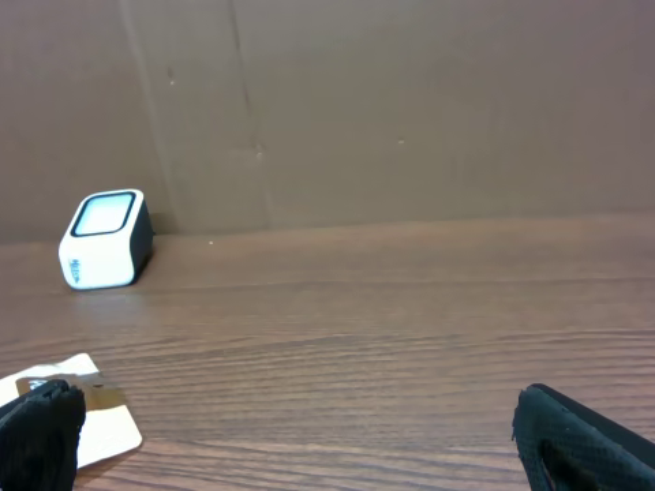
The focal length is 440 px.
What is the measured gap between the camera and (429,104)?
555 mm

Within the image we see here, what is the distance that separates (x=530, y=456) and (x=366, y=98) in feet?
1.709

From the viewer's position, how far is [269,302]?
47.4 cm

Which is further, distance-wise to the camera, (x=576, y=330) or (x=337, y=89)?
(x=337, y=89)

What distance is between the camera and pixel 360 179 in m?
0.607

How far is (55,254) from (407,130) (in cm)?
54.7

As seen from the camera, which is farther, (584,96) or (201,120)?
(201,120)

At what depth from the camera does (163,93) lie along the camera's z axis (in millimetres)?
583

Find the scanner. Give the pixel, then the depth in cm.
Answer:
[104, 237], 52.0 cm

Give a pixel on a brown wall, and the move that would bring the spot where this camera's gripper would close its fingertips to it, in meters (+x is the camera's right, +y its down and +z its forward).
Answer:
(420, 109), offset (0.121, -0.205, 0.464)

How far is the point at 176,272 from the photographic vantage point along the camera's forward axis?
0.560 m

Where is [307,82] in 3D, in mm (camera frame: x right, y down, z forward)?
(-26, -206, 558)

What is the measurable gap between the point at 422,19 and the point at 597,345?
0.389m

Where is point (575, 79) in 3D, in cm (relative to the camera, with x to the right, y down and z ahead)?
(28.9, -19.4, 52.6)

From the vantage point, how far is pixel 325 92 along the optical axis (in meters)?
0.562

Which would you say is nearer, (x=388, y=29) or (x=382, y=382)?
(x=382, y=382)

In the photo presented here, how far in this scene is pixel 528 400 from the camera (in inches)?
3.65

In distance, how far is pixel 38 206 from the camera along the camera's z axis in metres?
0.686

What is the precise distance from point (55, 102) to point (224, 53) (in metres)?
0.265
